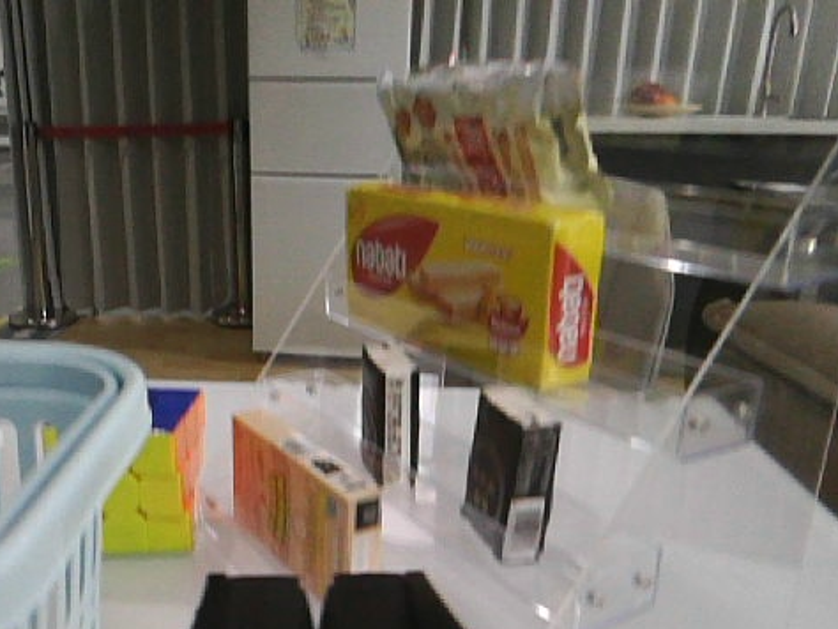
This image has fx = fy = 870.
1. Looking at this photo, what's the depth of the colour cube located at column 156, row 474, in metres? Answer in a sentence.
From where the picture was taken, the colour cube located at column 156, row 474 is about 0.576 metres away.
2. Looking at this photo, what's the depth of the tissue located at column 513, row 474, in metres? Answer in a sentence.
From where the picture was taken, the tissue located at column 513, row 474 is about 0.431 metres away.
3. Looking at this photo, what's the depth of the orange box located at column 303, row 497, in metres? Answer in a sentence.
From where the picture was taken, the orange box located at column 303, row 497 is about 0.537 metres away.
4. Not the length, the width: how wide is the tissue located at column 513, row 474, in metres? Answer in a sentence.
A grasp on the tissue located at column 513, row 474 requires a jaw opening of about 0.048 metres.
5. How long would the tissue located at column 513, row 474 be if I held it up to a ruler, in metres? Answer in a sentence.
In real life, the tissue located at column 513, row 474 is about 0.082 metres long.
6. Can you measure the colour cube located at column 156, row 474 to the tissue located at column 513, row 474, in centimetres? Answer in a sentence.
The real-world distance between the colour cube located at column 156, row 474 and the tissue located at column 513, row 474 is approximately 24.8 centimetres.
